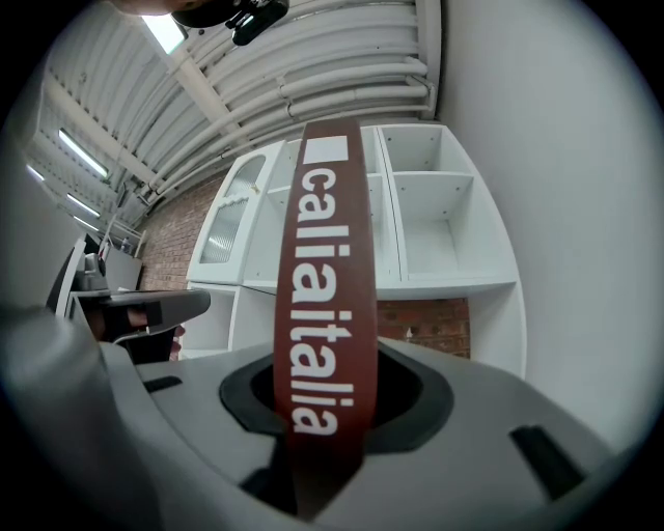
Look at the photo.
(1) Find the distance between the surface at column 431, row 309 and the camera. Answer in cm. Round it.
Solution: It's roughly 52 cm from the lens.
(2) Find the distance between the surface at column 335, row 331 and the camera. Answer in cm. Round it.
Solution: It's roughly 6 cm from the lens.
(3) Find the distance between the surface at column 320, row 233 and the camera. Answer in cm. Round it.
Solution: It's roughly 7 cm from the lens.
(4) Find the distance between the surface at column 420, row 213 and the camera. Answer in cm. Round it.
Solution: It's roughly 53 cm from the lens.
